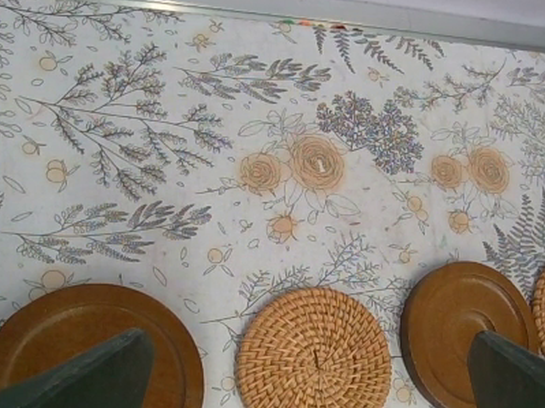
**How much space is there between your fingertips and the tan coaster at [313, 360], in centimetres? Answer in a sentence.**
The straight-line distance between the gripper tips and the tan coaster at [313, 360] is 17.5 centimetres.

